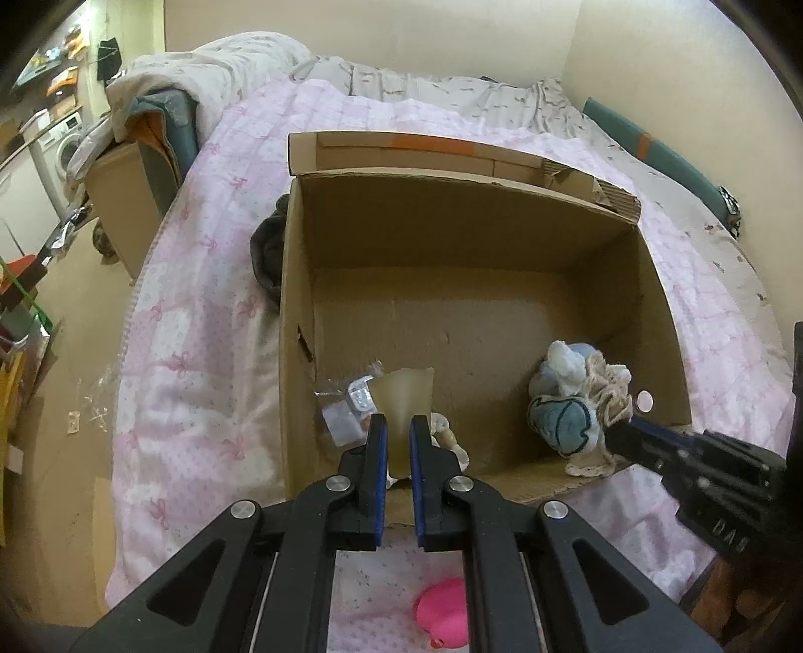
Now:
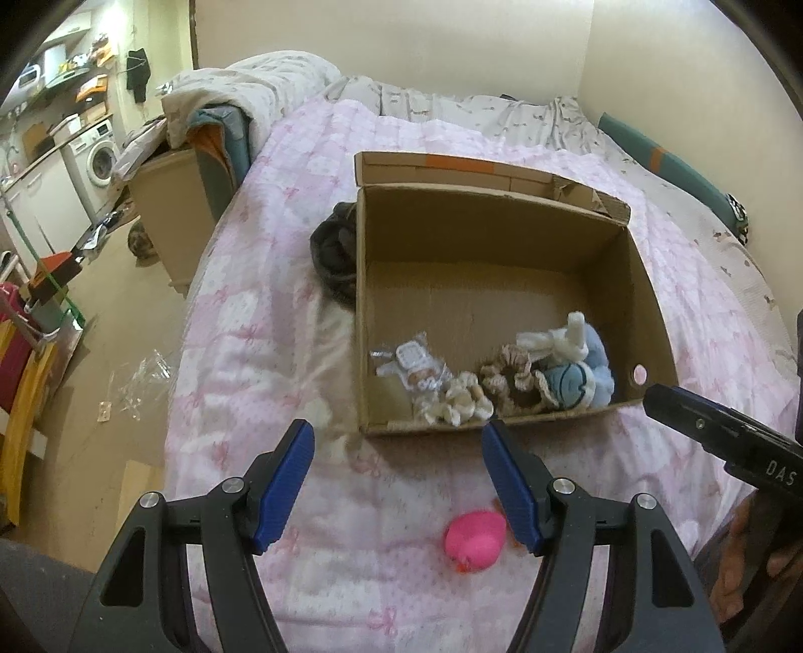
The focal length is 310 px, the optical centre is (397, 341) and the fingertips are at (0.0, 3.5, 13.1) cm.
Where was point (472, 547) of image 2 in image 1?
[445, 627]
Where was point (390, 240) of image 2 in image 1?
[341, 241]
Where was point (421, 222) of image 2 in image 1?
[379, 218]
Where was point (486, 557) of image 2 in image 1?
[461, 635]
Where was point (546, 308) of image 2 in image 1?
[536, 319]
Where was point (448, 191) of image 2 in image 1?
[416, 177]
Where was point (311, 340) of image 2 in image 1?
[251, 370]
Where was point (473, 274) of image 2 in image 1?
[447, 280]
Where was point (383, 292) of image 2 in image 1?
[335, 308]
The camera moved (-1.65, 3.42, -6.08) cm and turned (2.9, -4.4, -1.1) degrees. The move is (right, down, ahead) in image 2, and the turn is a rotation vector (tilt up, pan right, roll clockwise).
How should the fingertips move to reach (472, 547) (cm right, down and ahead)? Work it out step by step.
Match in image 1: (445, 627)
Lens distortion: too large to triangulate
Estimated depth: about 16.8 cm
Right of the camera: about 4.9 cm
Down from the camera: about 13.6 cm
From the fingertips = (right, down, depth) - fingertips = (4.9, 13.6, 16.8) - (0.0, 3.5, 13.1) = (4.9, 10.1, 3.7) cm
Between the fingers? no
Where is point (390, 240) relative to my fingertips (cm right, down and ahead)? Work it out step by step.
Match in image 1: (341, 241)
Lens distortion: too large to triangulate
Estimated depth: about 28.7 cm
Right of the camera: about -0.7 cm
Down from the camera: about -9.8 cm
From the fingertips = (right, down, depth) - fingertips = (-0.7, -9.8, 28.7) - (0.0, 3.5, 13.1) = (-0.7, -13.3, 15.6) cm
Between the fingers? no
